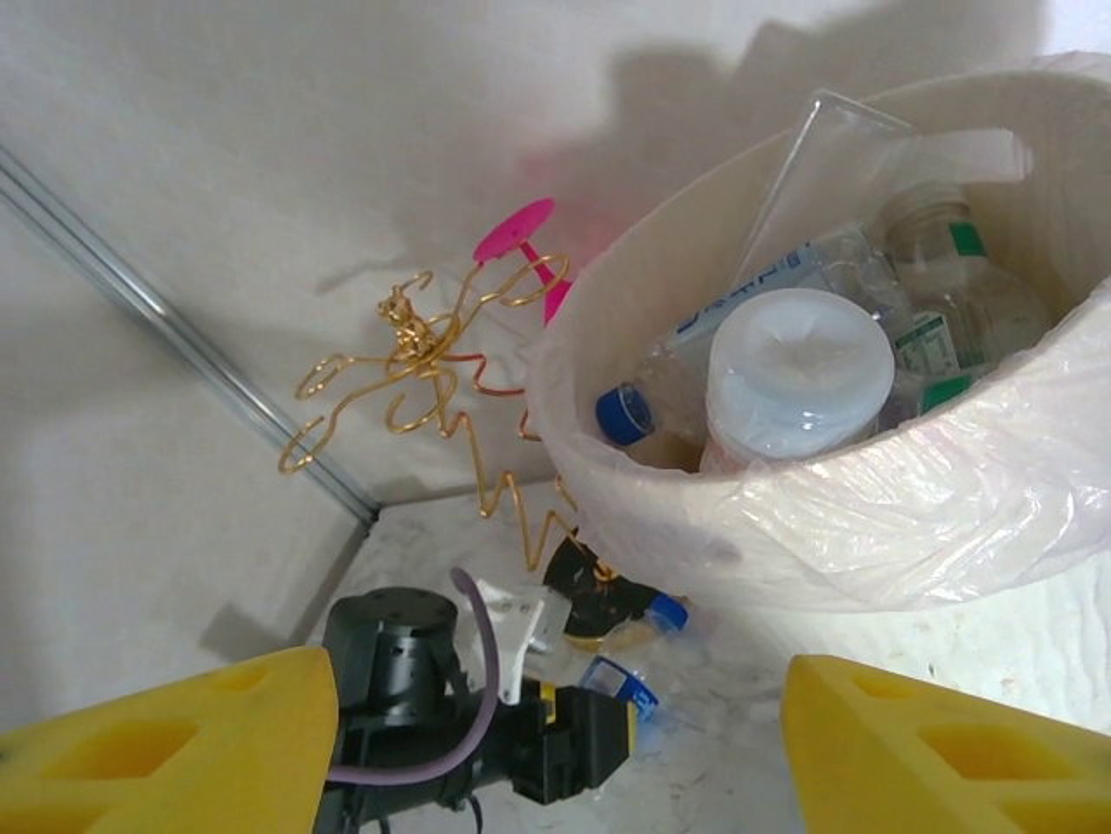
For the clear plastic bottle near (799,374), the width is 5.4 cm.
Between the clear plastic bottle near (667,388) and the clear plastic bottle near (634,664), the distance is 29.8 cm.
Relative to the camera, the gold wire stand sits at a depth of 48.7 cm.
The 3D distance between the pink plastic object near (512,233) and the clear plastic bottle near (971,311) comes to 31.6 cm.
